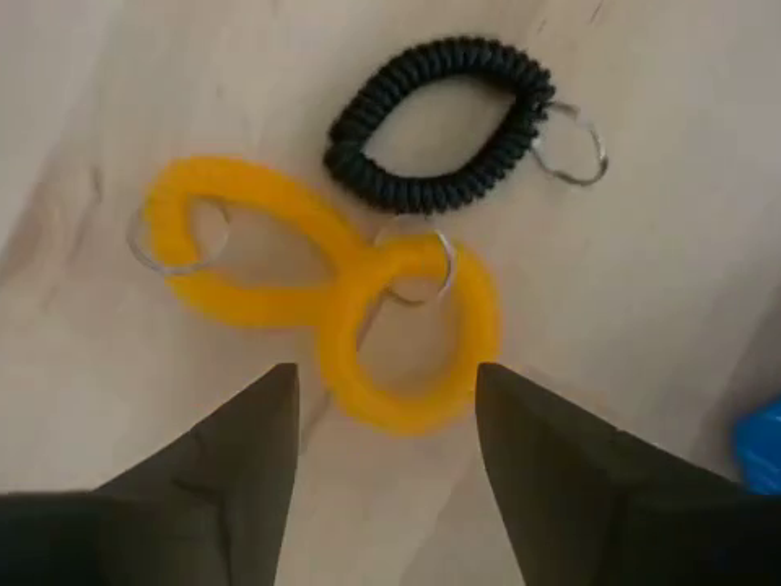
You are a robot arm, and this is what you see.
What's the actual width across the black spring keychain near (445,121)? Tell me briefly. The black spring keychain near (445,121) has a width of 0.041 m.
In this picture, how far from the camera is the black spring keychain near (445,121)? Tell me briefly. In this image, the depth of the black spring keychain near (445,121) is roughly 0.143 m.
